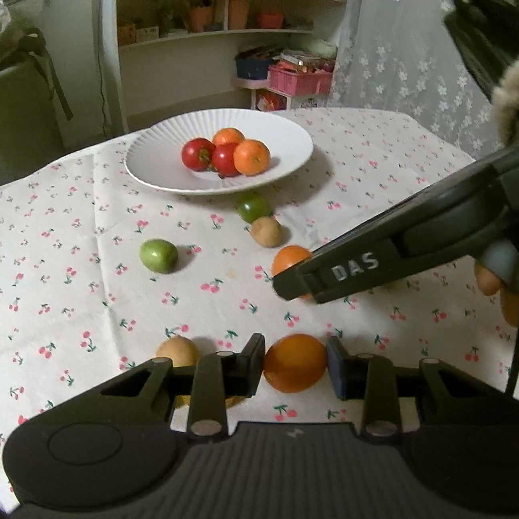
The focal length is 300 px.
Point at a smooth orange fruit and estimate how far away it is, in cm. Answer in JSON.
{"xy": [296, 361], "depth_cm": 13.5}
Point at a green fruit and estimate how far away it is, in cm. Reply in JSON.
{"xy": [158, 254], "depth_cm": 21.4}
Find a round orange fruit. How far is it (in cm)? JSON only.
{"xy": [227, 135], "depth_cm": 31.0}
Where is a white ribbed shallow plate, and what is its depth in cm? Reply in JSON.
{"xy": [154, 157], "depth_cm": 29.5}
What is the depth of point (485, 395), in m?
0.067
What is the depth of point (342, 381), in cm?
10.3
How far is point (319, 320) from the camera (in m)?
0.214
